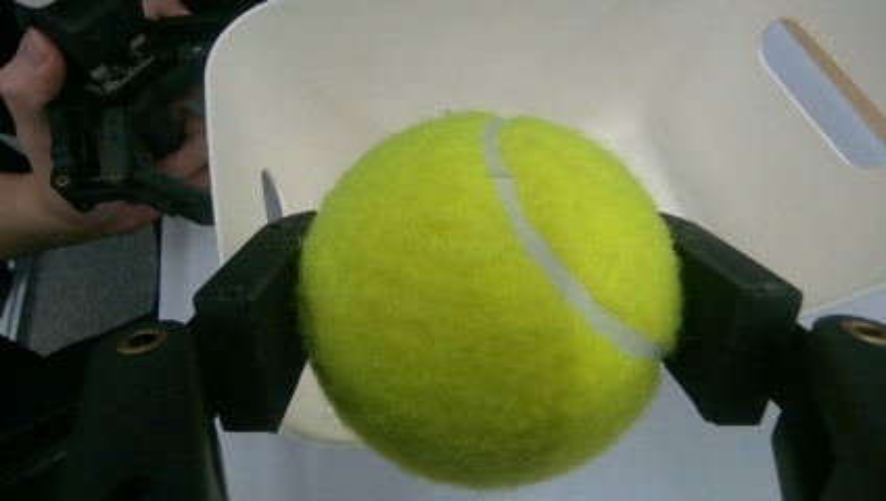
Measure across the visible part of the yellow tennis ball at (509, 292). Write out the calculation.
Actual size ≈ 6.4 cm
Edges: (313, 358), (670, 239)
Size in pixels = √((670 - 313)² + (358 - 239)²) = 376 px
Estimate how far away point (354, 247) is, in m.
0.07
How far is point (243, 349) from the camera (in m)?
0.07
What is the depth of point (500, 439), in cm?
6.5
